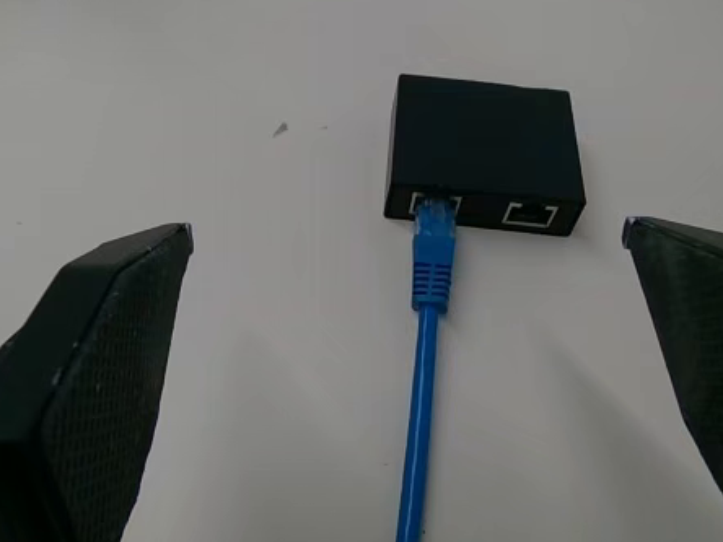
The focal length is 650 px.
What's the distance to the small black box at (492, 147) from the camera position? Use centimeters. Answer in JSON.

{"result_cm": 18.8}

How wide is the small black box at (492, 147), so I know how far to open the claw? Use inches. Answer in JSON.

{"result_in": 2.1}

